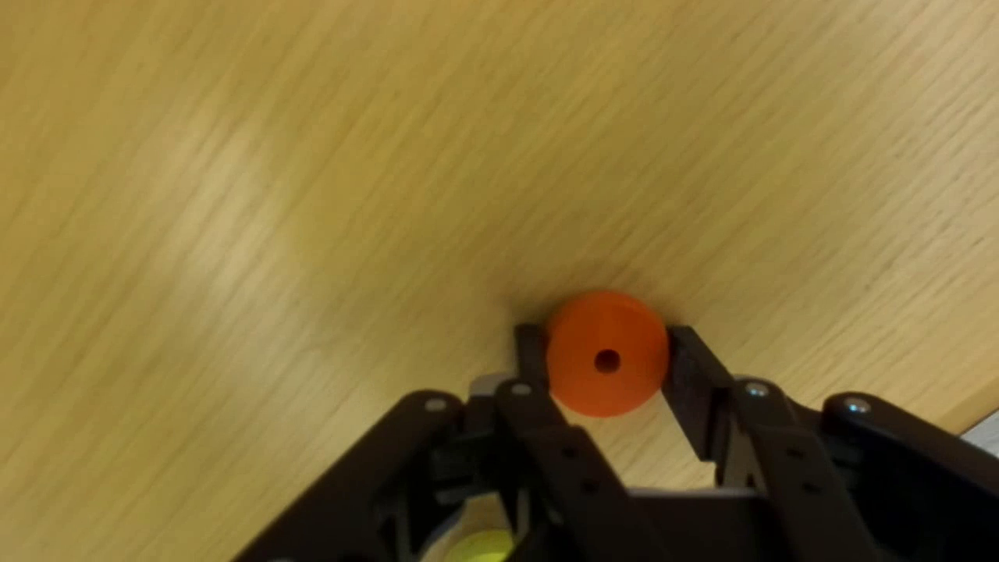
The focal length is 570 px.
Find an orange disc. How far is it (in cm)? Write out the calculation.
Location: (609, 342)
Edge pixels: (607, 291), (607, 416)
Apparent size = 416 - 291 = 125 px
Physical size ≈ 3.6 cm
Distance = focal length * physical size / apparent size = 570 * 3.6 / 125 = 16.4 cm
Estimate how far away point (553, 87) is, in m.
0.148
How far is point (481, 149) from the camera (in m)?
0.153
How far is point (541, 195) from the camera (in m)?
0.157
